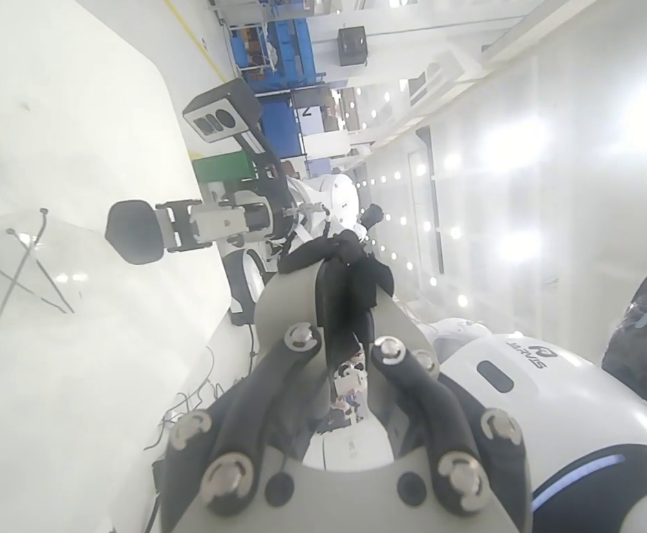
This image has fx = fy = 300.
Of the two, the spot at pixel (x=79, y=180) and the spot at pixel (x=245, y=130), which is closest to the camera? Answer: spot at pixel (x=245, y=130)
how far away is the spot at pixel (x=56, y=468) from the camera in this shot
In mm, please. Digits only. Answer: 304
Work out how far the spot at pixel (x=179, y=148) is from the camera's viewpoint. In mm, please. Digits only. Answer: 762
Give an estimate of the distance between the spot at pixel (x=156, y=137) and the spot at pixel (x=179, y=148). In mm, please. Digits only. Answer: 109
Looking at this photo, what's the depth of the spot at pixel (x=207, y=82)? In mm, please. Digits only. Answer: 3699
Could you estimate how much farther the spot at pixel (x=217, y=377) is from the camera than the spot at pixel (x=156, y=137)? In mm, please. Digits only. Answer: 1640
